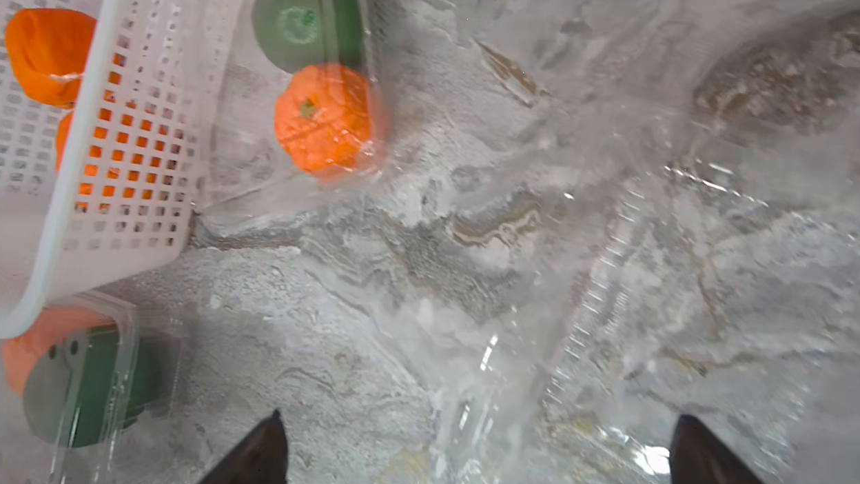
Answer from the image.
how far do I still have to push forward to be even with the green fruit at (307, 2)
About 0.210 meters.
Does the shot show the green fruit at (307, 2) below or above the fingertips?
Above.
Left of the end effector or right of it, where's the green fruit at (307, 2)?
Left.
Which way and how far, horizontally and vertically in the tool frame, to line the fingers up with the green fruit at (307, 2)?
Left 0.093 meters, up 0.055 meters.
